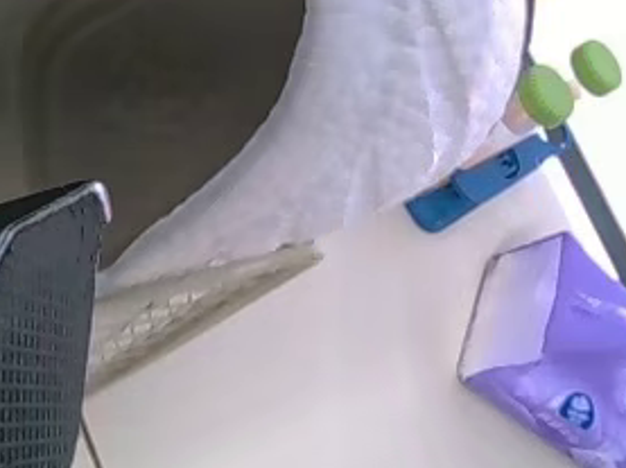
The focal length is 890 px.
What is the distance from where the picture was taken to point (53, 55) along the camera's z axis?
104 mm

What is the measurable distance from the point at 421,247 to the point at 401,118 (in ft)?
1.324

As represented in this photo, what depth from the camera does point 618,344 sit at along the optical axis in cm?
47.4

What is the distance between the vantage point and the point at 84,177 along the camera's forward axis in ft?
0.379

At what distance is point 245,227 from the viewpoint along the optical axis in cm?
12.8

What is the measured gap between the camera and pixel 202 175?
0.118 metres

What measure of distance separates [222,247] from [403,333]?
1.178 ft

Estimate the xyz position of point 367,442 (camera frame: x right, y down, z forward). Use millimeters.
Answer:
(26, 102, 441)

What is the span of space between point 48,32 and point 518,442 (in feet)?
1.471

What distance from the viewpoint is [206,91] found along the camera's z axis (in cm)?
11.1

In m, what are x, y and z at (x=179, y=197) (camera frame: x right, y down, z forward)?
(-0.018, -0.005, 0.121)

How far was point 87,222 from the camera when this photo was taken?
9.5 centimetres

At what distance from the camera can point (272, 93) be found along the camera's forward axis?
11.1 cm

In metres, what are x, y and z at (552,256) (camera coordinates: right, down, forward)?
(0.133, 0.012, 0.493)

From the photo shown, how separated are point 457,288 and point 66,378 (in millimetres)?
441

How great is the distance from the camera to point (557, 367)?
1.517 feet

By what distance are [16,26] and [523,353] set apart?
1.283 ft
